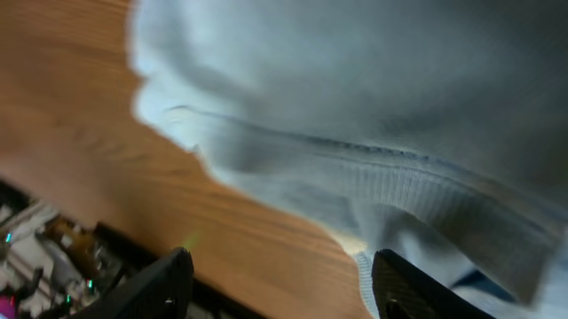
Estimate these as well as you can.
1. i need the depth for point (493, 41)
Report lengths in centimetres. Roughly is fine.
Around 9 cm
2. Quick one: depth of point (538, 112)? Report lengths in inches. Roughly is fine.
Around 4 in
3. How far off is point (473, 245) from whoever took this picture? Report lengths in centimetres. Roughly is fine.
Around 13 cm
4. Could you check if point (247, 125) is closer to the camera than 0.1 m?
No
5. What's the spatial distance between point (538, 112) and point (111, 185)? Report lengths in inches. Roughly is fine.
Around 15 in
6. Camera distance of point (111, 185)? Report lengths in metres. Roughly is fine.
Around 0.33 m
